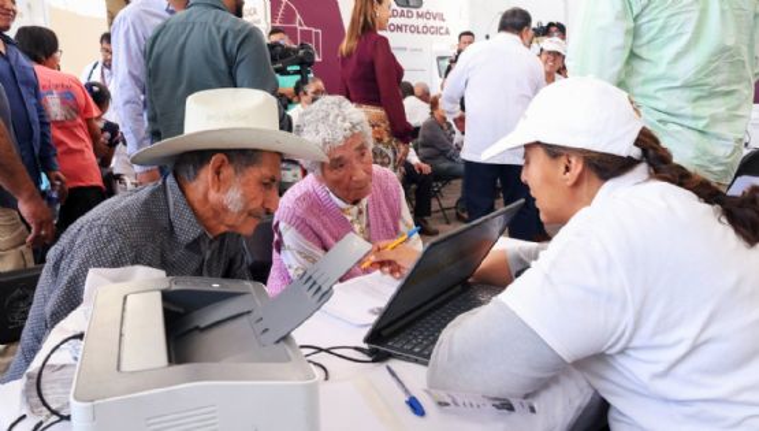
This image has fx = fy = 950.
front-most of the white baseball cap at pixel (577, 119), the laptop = The white baseball cap
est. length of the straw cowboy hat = 34 centimeters
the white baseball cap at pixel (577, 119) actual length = 25 centimeters
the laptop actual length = 36 centimeters
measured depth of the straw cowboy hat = 165 centimeters
